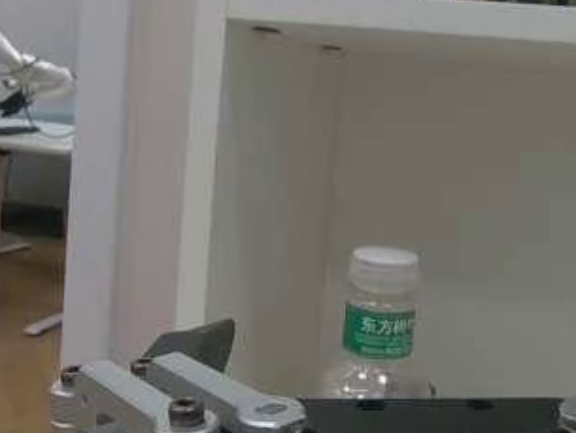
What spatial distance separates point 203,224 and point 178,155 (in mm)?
293

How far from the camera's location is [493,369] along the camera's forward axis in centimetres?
61.9

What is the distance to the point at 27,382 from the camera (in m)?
2.53

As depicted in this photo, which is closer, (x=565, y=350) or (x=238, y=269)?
(x=238, y=269)

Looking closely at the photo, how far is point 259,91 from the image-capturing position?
0.46 meters

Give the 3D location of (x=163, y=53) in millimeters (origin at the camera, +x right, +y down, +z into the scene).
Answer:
(-115, -152, 696)

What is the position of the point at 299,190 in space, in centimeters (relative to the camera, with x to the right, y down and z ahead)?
(0.9, -2.1, 56.0)

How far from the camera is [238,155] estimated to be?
1.470 ft

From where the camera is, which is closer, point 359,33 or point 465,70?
point 359,33

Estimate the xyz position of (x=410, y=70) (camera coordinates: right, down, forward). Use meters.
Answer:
(0.102, -0.121, 0.605)

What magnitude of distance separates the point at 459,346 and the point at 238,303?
0.24 meters

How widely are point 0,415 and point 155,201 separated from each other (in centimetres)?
183.4

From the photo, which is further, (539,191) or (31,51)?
(31,51)

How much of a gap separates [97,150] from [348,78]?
0.836 feet

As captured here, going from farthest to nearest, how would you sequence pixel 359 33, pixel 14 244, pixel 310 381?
pixel 14 244 > pixel 310 381 > pixel 359 33

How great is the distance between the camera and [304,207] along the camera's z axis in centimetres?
58.1

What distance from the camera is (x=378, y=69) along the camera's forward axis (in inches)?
24.17

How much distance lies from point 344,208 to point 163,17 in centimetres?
24.6

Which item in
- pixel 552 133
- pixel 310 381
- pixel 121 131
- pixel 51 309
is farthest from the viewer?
pixel 51 309

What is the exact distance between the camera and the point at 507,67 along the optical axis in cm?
55.8

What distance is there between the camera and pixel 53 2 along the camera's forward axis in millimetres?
4667

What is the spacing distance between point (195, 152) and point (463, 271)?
0.952 ft

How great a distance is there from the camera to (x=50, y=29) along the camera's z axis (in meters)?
4.65
